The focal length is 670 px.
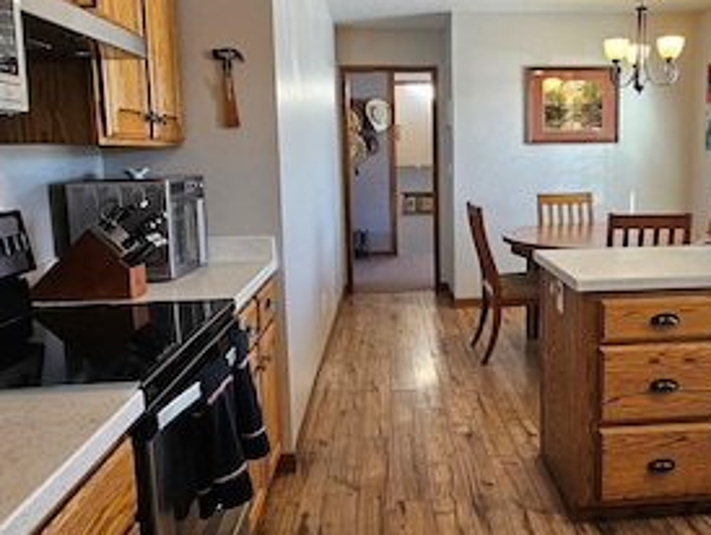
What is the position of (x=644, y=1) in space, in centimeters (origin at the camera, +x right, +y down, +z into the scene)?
(218, -200, 460)

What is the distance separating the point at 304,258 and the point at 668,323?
178 centimetres

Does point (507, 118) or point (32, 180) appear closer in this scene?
point (32, 180)

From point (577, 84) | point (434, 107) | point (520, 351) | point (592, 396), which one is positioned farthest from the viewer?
point (434, 107)

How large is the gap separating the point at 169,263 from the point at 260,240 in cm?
49

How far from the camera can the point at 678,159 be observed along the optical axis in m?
5.27

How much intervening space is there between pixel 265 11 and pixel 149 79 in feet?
1.81

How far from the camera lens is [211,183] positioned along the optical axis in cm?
274

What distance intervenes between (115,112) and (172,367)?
3.48ft

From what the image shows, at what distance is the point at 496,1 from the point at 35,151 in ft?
11.8

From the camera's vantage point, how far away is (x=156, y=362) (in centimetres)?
142

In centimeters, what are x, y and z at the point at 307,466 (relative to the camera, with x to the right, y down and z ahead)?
(-17, 81, 290)

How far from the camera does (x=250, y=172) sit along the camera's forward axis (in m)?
2.72

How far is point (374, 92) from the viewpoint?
7956 millimetres

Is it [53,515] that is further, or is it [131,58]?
[131,58]

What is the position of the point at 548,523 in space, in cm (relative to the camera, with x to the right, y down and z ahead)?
(70, 89, 233)

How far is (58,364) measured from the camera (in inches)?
57.3

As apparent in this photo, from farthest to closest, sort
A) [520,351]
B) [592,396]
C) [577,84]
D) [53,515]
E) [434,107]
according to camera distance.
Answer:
[434,107] > [577,84] > [520,351] > [592,396] > [53,515]

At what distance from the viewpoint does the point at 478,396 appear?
3558 millimetres

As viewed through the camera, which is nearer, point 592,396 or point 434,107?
point 592,396

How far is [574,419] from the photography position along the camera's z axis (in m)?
2.33

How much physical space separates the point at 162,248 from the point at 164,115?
1.73ft

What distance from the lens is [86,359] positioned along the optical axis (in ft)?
4.87
